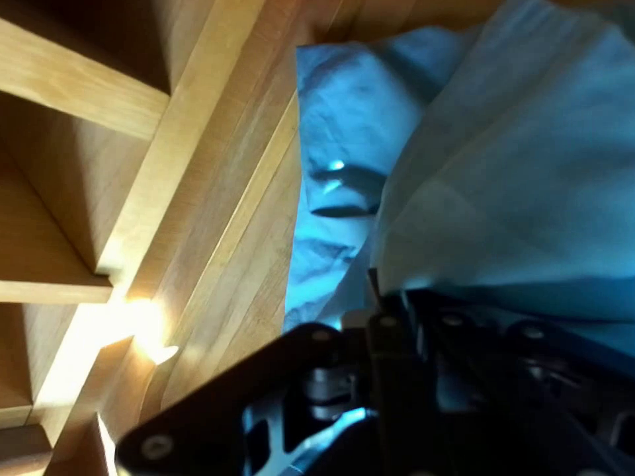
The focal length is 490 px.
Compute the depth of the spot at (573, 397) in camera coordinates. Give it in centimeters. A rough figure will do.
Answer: 11
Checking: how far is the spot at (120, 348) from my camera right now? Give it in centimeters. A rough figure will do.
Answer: 41
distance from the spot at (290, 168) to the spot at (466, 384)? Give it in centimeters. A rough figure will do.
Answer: 27
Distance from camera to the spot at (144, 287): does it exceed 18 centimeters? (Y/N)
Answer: Y.
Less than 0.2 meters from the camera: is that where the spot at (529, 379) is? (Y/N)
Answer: Y.
